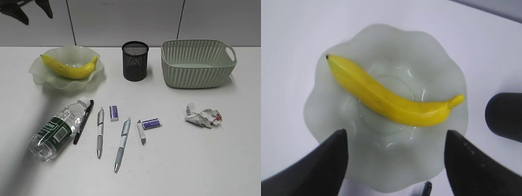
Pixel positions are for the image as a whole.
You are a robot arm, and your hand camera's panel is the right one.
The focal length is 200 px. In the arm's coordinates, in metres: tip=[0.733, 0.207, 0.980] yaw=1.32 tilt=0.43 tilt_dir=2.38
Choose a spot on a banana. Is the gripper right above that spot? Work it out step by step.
Banana: at (387, 100)
Spot straight below the gripper: (366, 113)
Gap right in the picture ~ 0.027 m
Gap up in the picture ~ 0.022 m
Picture right, in the arm's axes = (cos(yaw), sin(yaw)) = (cos(1.32), sin(1.32)) = (0.248, 0.969)
Picture up, in the arm's axes = (-sin(yaw), cos(yaw)) = (-0.969, 0.248)
Move = gap right * picture right + gap up * picture up = 0.027 * (0.248, 0.969) + 0.022 * (-0.969, 0.248) = (-0.015, 0.032) m
Goal = tip + move = (0.733, 0.207) + (-0.015, 0.032) = (0.718, 0.239) m
Length of the move = sqrt((-0.015)**2 + 0.032**2) = 0.035 m
Lined up (within 0.02 m)? 0.035 >= 0.02, so no
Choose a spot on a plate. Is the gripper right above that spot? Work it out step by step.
Plate: at (432, 61)
Spot straight below the gripper: (366, 113)
Gap right in the picture ~ 0.090 m
Gap up in the picture ~ 0.079 m
Picture right, in the arm's axes = (cos(yaw), sin(yaw)) = (cos(1.32), sin(1.32)) = (0.248, 0.969)
Picture up, in the arm's axes = (-sin(yaw), cos(yaw)) = (-0.969, 0.248)
Move = gap right * picture right + gap up * picture up = 0.090 * (0.248, 0.969) + 0.079 * (-0.969, 0.248) = (-0.054, 0.107) m
Goal = tip + move = (0.733, 0.207) + (-0.054, 0.107) = (0.679, 0.314) m
Length of the move = sqrt((-0.054)**2 + 0.107**2) = 0.120 m
Lined up (within 0.02 m)? 0.120 >= 0.02, so no
